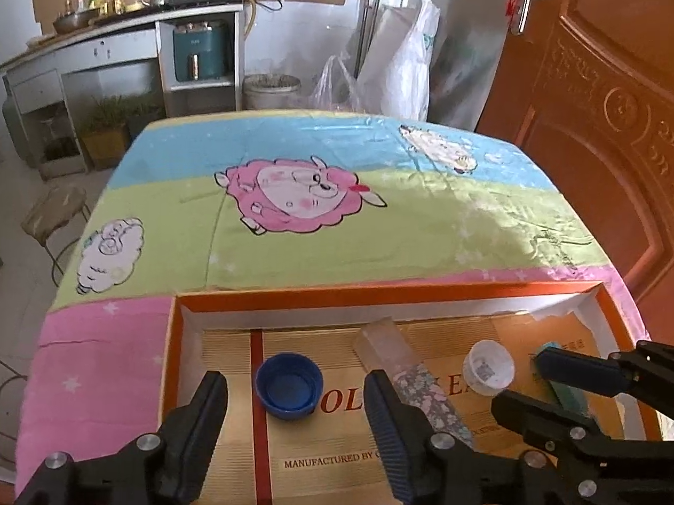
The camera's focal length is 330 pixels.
Q: how far the white cap at (489, 366) from the orange-rimmed cardboard box at (387, 291)
[millimeters] Roughly is fine.
A: 73 millimetres
Q: Checking: how far is the white cap at (489, 366) from my camera right now (millimeters)? Roughly is fine.
A: 153 millimetres
Q: I'd like to know the distance between the cartoon sheep cloth at (301, 198) and the floral spray bottle at (413, 379). [millimeters] Roughly is fine.
A: 165 millimetres
Q: For a two-finger grasp, how wide is the blue bottle cap at (289, 386) (millimeters)? Roughly is fine.
A: 31 millimetres
Q: Along the viewing direction, how far away is the orange-rimmed cardboard box (millimeters)? Roughly is fine.
A: 157 millimetres
Q: Can you tell me whether the floral spray bottle or the cartoon sheep cloth is closer to the camera?
A: The floral spray bottle
